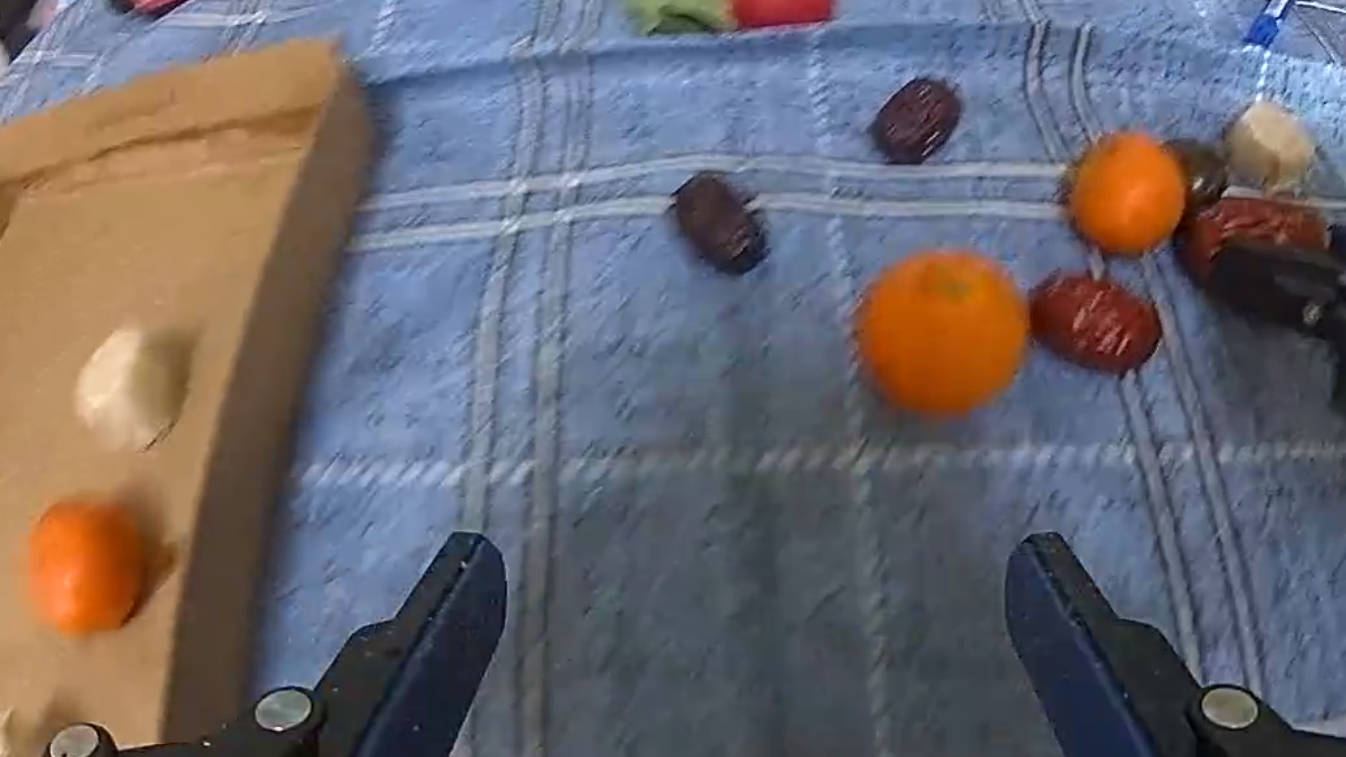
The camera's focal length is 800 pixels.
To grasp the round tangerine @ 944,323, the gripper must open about 3.6 cm.
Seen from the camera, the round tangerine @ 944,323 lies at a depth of 15.7 cm.
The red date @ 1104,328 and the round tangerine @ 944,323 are 4.4 cm apart.
